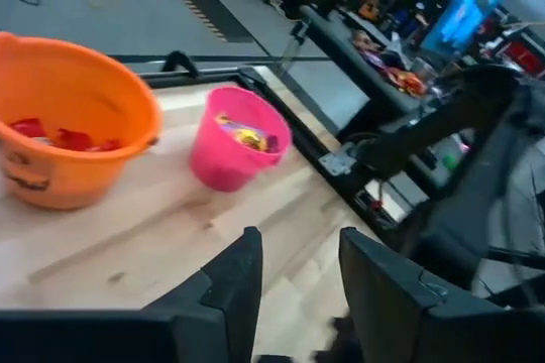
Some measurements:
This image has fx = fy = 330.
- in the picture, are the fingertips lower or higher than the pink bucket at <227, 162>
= lower
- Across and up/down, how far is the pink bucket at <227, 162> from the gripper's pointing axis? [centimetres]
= 7.7 left, 7.8 down
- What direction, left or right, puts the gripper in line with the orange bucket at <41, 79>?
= left
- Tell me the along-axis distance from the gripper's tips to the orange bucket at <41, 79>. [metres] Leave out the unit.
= 0.275
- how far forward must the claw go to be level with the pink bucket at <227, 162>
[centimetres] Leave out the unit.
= 36.3
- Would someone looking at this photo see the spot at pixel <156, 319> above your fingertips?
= no
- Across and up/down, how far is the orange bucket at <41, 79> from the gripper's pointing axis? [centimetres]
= 26.3 left, 4.3 up
